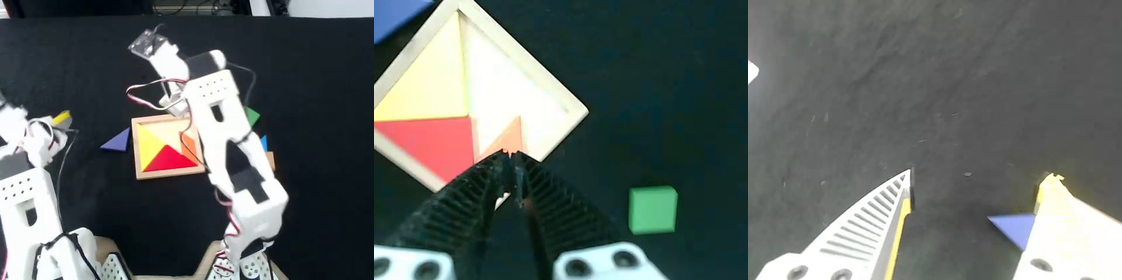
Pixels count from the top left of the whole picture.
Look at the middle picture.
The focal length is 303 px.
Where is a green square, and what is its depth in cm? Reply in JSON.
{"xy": [654, 208], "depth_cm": 24.4}
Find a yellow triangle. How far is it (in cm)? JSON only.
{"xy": [427, 83], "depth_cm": 21.2}
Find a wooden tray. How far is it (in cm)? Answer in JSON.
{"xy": [401, 56], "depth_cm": 20.7}
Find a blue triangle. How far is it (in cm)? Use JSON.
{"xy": [377, 6], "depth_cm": 19.7}
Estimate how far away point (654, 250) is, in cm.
26.4
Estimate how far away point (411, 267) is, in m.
0.07
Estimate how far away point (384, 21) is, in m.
0.20
